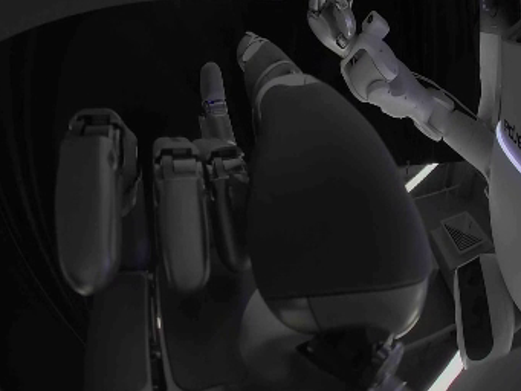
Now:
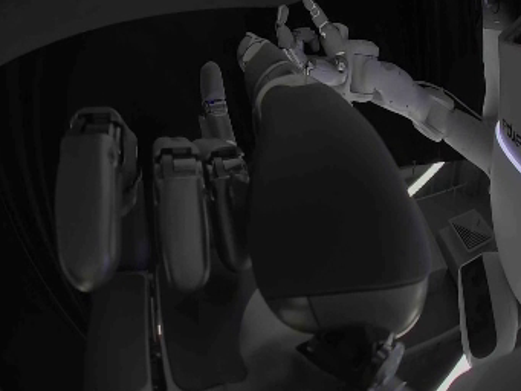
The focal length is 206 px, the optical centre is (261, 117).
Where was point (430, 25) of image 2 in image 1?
[427, 26]
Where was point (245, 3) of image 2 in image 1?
out of view
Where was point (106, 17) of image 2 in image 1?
out of view
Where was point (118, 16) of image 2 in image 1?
out of view
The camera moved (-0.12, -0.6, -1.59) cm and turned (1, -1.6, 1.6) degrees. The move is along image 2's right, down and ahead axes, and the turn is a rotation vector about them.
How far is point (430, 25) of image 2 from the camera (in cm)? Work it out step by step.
In image 1: (427, 26)
Lens distortion: too large to triangulate
Depth ≈ 105.8 cm
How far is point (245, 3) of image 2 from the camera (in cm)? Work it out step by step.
In image 1: out of view, so can't triangulate
Depth ≈ 60.1 cm
